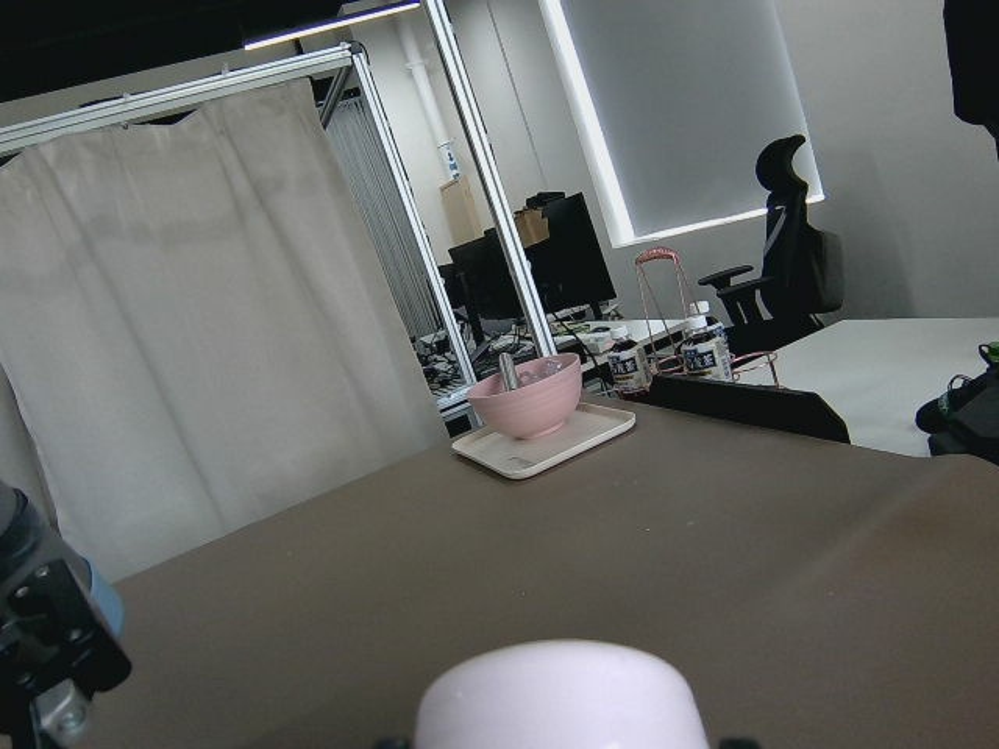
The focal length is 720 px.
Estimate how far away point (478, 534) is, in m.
0.864
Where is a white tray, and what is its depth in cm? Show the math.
Pixel: (515, 459)
Opposite edges: (475, 460), (634, 420)
Apparent span = sqrt((634 - 475)^2 + (460 - 420)^2) = 164 px
True span ≈ 26.2 cm
Distance from the camera = focal length * true span / apparent span = 720 * 26.2 / 164 = 115.0 cm
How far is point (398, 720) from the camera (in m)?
0.559
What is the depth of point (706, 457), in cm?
85.8
